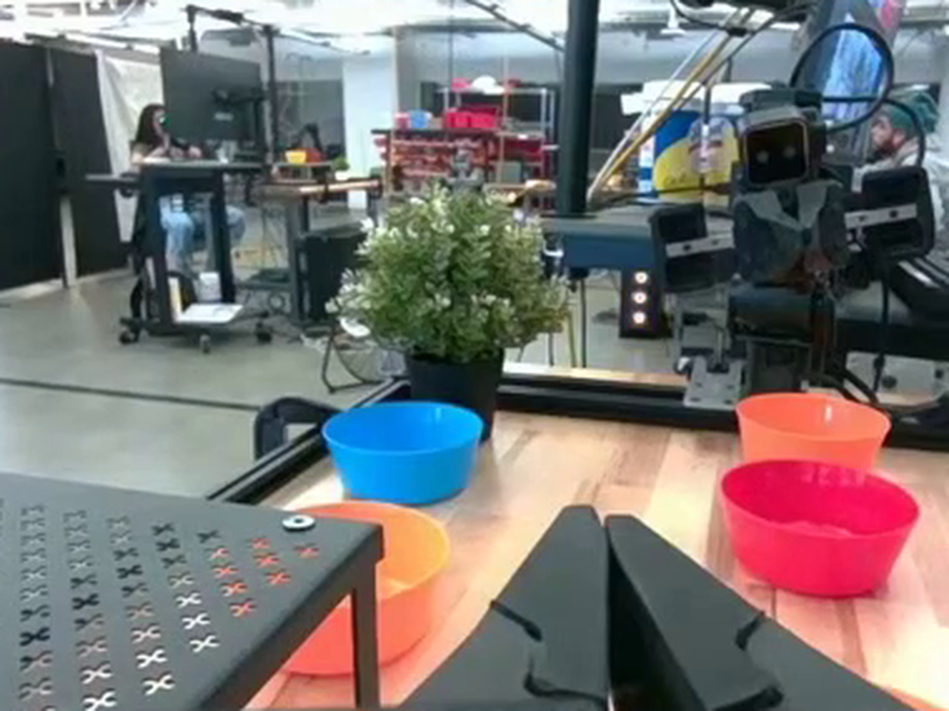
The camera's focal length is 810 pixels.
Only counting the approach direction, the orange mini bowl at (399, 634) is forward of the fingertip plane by 25.5cm.
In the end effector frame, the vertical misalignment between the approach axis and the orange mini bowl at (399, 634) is 19.8cm down.
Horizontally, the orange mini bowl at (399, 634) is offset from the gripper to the left.
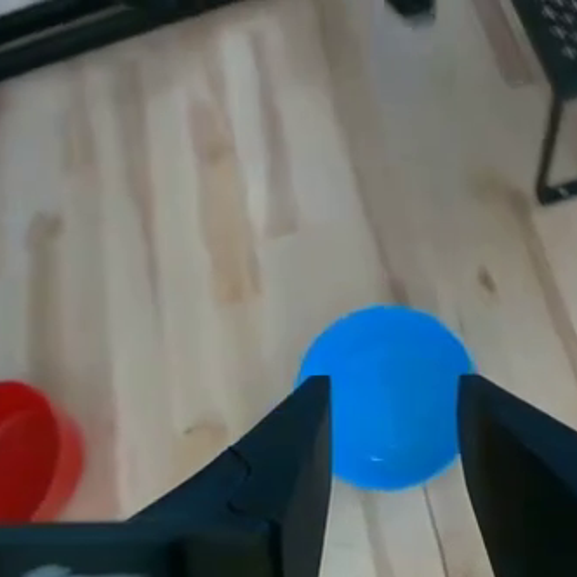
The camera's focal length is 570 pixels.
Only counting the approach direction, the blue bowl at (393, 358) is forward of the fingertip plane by 27.1cm.
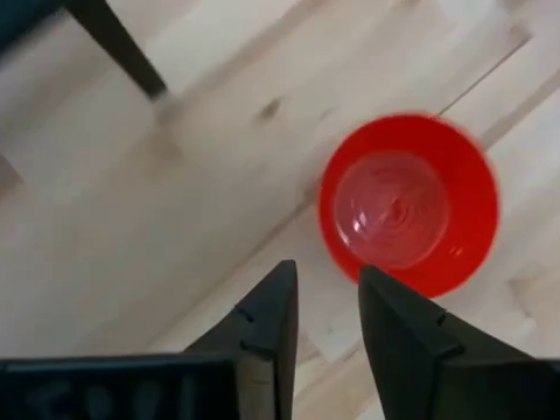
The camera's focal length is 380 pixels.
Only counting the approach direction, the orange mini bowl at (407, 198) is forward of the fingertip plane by 16.7cm.
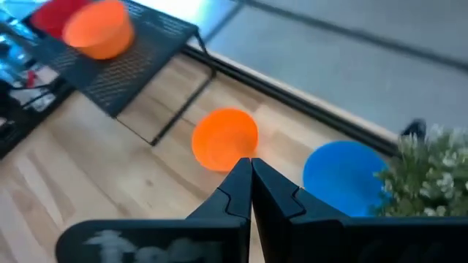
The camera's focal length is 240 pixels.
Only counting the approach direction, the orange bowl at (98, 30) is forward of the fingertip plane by 36.4cm.
